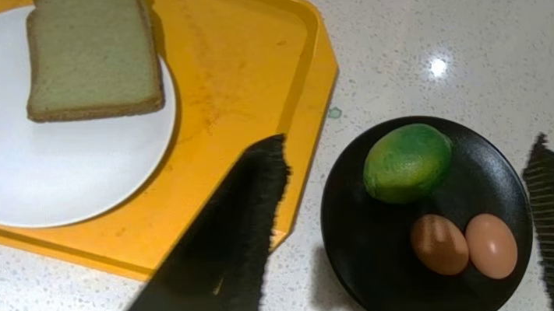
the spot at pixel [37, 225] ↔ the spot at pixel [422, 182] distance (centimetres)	31
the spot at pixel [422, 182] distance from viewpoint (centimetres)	41
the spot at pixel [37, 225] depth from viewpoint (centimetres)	44
